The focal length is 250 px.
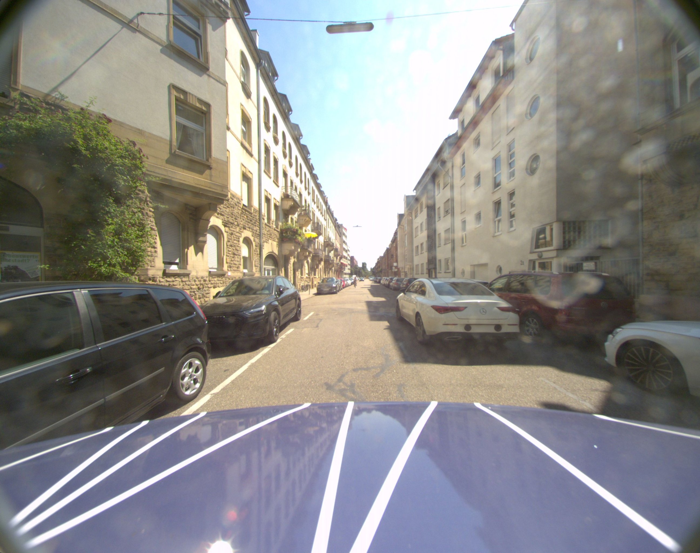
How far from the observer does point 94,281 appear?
21.1 feet

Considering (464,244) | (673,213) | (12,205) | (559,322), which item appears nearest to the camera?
(559,322)

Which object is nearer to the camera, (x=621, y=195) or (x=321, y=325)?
(x=321, y=325)

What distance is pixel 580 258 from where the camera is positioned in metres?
10.4

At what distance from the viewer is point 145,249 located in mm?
7450

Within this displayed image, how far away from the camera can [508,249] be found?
46.2ft

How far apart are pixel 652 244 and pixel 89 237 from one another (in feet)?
49.7

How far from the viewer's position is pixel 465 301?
4716 mm

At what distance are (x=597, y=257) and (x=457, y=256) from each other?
11237mm

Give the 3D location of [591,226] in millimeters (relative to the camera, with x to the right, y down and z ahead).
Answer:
(10271, -2237, 10541)

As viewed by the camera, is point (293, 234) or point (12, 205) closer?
point (12, 205)

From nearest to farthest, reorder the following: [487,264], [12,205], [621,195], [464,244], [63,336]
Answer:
[63,336], [12,205], [621,195], [487,264], [464,244]

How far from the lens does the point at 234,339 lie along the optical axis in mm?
5030

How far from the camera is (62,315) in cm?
203

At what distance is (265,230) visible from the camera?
55.7 feet

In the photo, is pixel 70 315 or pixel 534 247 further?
pixel 534 247

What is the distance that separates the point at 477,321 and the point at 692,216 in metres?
7.18

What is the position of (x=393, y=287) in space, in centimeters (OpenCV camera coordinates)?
(476, 98, 2752)

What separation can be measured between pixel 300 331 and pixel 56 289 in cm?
598

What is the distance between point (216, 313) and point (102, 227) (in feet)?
15.2

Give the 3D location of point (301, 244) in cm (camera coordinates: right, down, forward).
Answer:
(-452, -317, 2229)

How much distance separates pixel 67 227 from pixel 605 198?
1829cm

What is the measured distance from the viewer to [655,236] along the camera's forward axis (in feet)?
23.2
